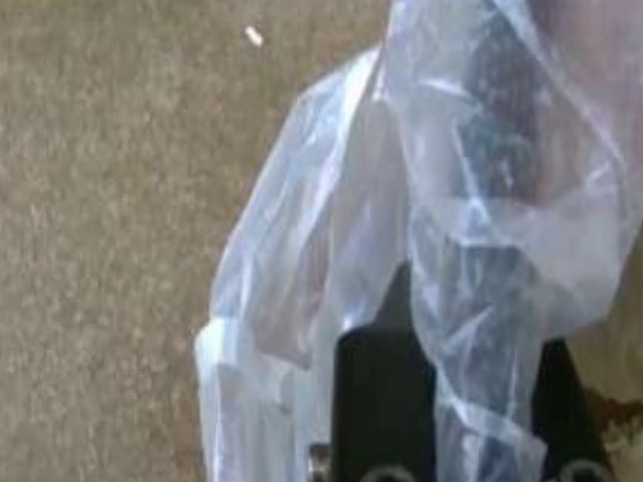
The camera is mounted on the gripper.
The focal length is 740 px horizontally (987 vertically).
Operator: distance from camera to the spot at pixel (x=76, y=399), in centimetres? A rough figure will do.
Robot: The depth is 35 cm.
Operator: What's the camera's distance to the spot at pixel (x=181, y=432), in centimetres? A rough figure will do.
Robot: The spot at pixel (x=181, y=432) sits about 35 cm away.
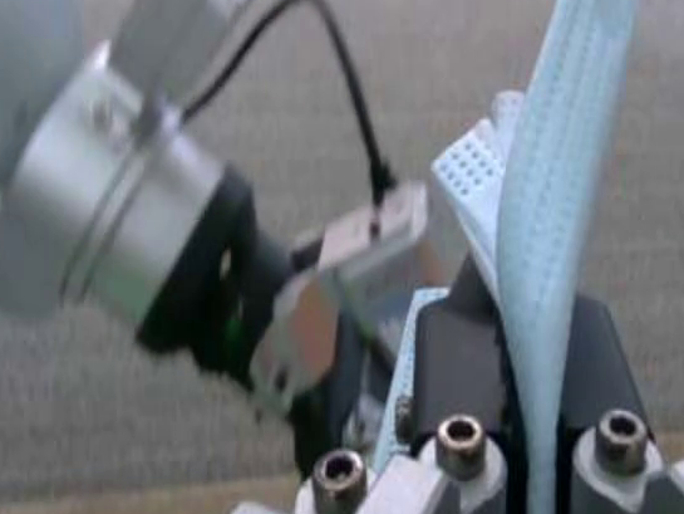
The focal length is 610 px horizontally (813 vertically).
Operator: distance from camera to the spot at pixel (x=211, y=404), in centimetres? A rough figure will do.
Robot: The depth is 73 cm.
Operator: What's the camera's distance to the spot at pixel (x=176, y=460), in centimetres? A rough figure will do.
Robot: The spot at pixel (x=176, y=460) sits about 68 cm away.
